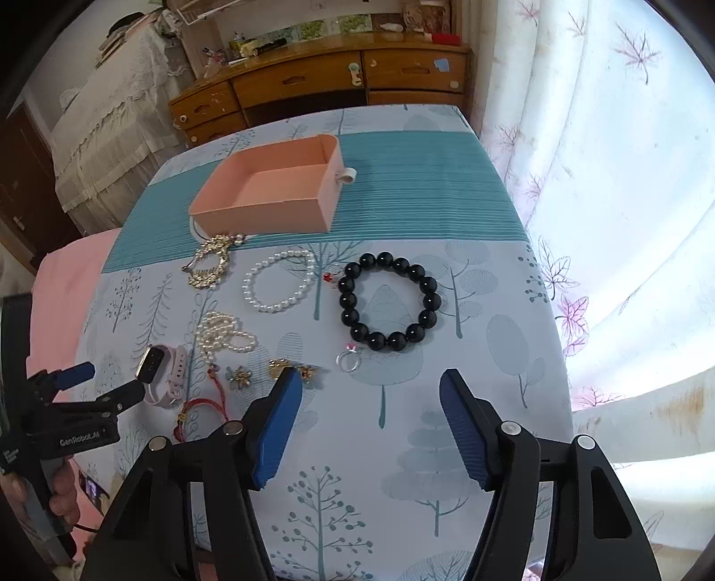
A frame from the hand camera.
camera depth of the spot at 568,495: 0.05 metres.
the tree-print cloth at 402,447 / the pink watch at 163,371 distance: 0.26 metres.
farther item, the pink watch at 163,371 vs the wooden dresser at 322,76: The wooden dresser.
distance between the wooden dresser at 322,76 and the gold hair clip at 210,264: 0.83 metres.
camera depth of the tree-print cloth at 402,447: 0.20 metres.
camera range to the gold hair clip at 210,264: 0.30 metres.
nearer to lens (the spot at 250,192 / the spot at 405,503): The spot at 405,503.
camera depth of the spot at 178,236: 0.34 metres.
